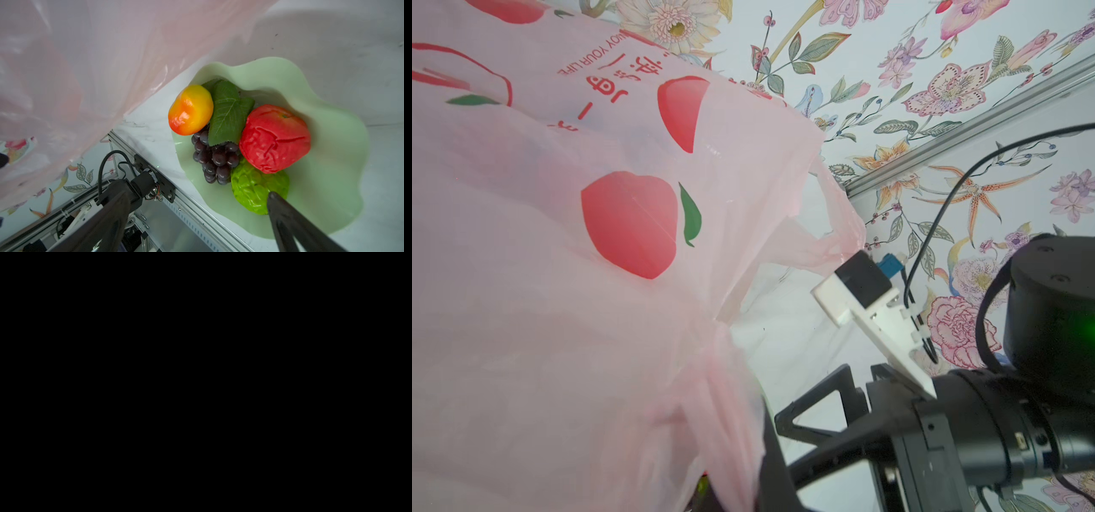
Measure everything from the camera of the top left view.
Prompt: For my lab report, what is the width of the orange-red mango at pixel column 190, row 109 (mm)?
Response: Somewhere near 47mm.

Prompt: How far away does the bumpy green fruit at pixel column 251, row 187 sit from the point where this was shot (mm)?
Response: Close to 168mm.

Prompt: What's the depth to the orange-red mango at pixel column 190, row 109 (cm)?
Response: 15.8cm from the camera.

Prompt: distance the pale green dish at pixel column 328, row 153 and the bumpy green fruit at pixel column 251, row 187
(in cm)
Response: I'd say 8.3cm.

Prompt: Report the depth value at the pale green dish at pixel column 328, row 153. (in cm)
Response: Looks like 13.8cm.

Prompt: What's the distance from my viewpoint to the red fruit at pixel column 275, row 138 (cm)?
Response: Somewhere near 14.2cm.

